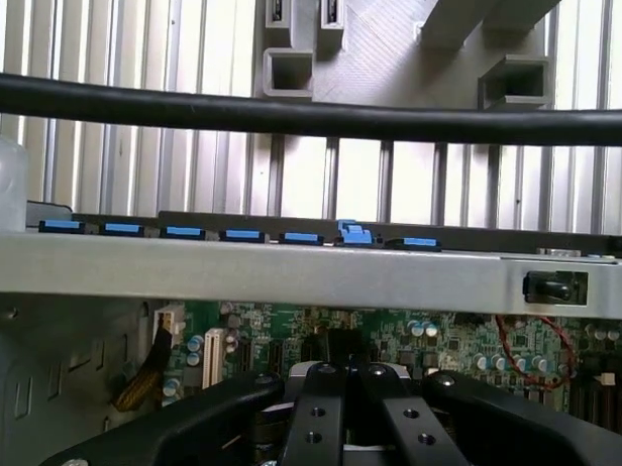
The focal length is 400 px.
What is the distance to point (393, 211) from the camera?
286mm

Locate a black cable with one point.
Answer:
(313, 118)

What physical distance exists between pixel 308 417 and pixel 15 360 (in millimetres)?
113

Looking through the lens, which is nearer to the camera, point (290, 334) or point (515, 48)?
point (290, 334)

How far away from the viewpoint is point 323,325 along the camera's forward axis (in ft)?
0.871

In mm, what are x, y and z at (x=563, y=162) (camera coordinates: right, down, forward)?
(188, -52, 293)

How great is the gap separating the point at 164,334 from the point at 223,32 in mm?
211

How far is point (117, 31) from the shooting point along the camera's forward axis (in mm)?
283

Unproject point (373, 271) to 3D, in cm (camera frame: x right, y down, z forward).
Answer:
(1.8, 1.1, 11.3)

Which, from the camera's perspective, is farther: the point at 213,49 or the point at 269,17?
the point at 213,49

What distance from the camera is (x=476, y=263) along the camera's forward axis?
4.50 inches

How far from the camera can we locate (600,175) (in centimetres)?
29.4

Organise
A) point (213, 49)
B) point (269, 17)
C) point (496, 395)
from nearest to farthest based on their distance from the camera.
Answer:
point (496, 395) → point (269, 17) → point (213, 49)

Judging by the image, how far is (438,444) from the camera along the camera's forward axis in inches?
2.99

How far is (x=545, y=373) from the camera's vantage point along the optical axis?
0.873 ft

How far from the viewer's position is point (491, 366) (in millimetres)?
265

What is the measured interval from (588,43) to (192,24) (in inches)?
11.55

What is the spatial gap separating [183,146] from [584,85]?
0.300 metres
